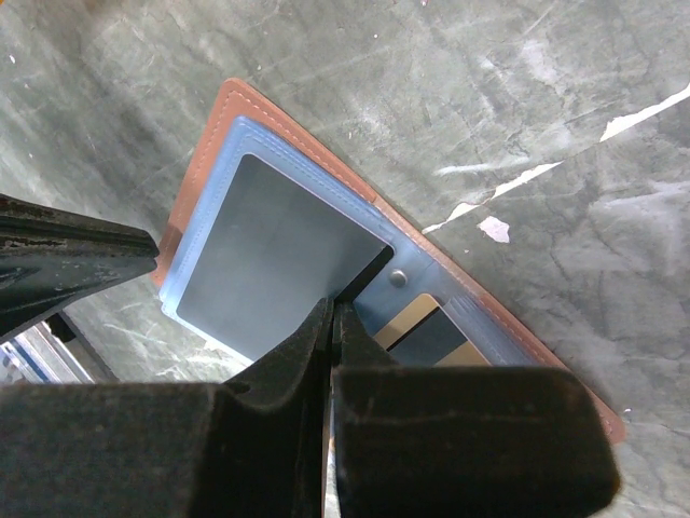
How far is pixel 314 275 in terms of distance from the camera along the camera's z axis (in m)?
0.147

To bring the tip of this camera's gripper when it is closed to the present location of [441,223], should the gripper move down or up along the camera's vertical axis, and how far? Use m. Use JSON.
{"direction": "up", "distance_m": 0.026}

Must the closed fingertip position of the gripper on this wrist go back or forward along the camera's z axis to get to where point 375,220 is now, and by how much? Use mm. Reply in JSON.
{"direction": "back", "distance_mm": 19}

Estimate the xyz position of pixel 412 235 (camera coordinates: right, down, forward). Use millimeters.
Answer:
(18, -6, 128)

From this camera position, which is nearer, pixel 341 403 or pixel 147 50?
pixel 341 403

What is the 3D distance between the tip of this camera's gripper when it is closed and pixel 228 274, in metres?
0.049

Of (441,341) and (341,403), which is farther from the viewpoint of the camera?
(441,341)

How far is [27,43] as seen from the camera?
17.0 centimetres

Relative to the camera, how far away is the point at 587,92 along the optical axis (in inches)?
3.74

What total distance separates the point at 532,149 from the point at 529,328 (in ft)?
0.174

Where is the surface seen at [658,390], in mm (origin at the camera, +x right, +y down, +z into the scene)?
(85, 37, 117)

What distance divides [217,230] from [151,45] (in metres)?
0.066

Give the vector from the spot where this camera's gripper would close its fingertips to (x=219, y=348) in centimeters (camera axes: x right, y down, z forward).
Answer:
(-6.1, 2.7, 5.3)

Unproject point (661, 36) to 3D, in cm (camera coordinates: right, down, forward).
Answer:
(6.3, -4.5, 8.5)

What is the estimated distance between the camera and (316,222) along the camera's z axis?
0.454 ft

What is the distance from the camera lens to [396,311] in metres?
0.138

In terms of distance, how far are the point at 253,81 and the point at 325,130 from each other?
0.028m

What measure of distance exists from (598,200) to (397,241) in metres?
0.055

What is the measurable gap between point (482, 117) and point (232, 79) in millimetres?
79

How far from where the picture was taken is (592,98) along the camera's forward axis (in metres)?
0.095

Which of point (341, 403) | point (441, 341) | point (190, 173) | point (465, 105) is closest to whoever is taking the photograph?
point (341, 403)

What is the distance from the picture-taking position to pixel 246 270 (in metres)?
0.159

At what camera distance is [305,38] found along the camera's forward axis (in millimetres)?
118

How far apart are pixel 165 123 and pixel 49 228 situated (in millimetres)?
55

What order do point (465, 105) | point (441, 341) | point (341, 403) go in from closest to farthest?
point (341, 403) → point (465, 105) → point (441, 341)

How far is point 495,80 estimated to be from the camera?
0.335 ft
